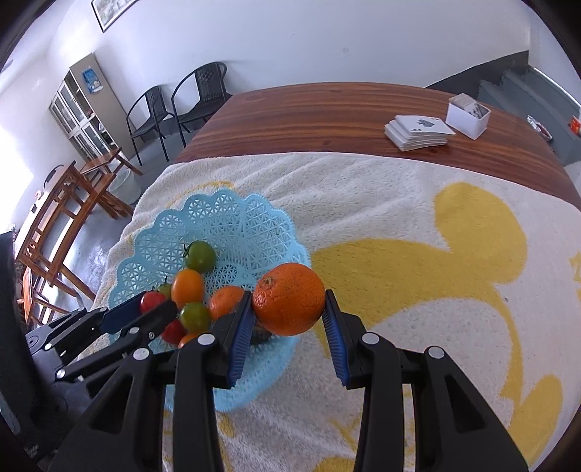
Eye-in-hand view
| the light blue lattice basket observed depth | 224 mm |
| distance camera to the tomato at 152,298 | 148 mm |
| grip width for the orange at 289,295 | 36 mm |
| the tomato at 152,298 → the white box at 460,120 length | 523 mm |
